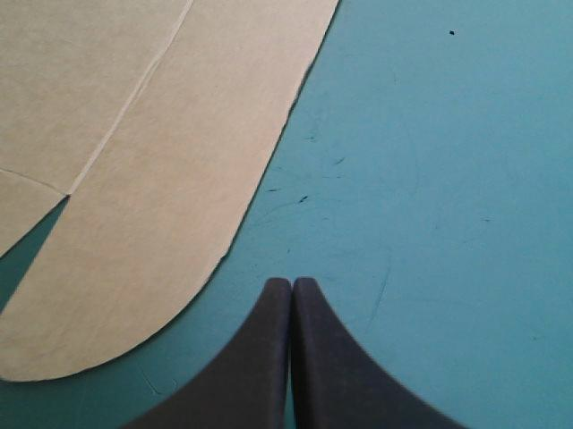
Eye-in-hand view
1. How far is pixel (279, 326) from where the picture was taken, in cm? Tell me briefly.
Looking through the camera, pixel (279, 326) is about 9.1 cm away.
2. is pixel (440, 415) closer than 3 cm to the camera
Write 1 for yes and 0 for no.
0
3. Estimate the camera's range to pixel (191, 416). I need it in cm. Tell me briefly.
Pixel (191, 416) appears at a camera distance of 6.0 cm.
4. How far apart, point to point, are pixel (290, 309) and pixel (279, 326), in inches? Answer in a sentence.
The vector from pixel (290, 309) to pixel (279, 326) has a length of 0.4 in.
